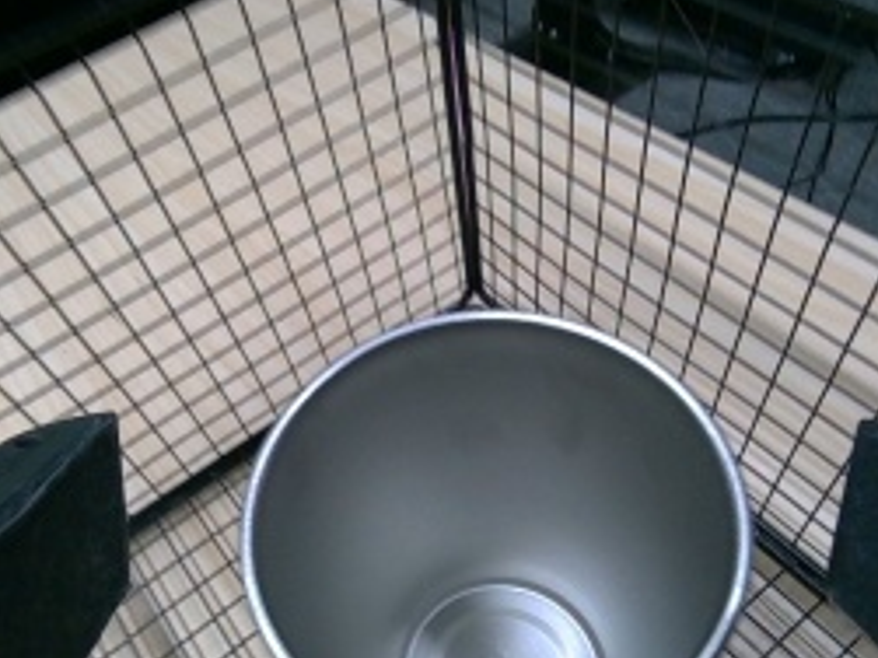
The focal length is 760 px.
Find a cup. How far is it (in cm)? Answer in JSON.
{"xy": [501, 540], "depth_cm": 19.2}
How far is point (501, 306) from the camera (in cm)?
30.2
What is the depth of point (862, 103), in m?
1.282
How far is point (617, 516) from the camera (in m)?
0.168
